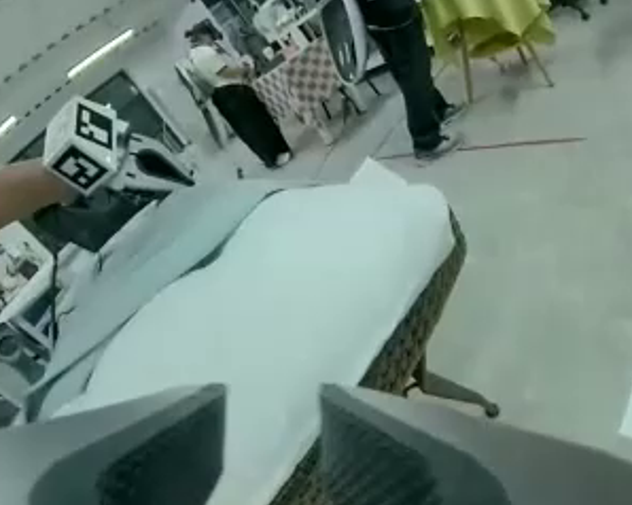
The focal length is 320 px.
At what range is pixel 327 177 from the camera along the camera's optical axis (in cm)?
220.5

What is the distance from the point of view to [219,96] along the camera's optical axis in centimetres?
270.7

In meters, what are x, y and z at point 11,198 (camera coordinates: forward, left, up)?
(0.286, 0.372, 0.062)

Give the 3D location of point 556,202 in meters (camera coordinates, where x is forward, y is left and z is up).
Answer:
(1.020, -0.867, 0.164)

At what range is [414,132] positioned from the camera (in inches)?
61.77

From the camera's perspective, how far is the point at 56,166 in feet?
0.918

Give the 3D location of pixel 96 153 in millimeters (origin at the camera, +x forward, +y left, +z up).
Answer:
(283, 233, 104)

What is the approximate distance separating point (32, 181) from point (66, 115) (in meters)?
0.100

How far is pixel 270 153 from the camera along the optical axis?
2.920 metres

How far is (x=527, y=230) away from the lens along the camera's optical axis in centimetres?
103.1

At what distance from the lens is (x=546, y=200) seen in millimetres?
1056

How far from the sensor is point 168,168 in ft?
1.338

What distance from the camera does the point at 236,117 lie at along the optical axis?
9.145 ft
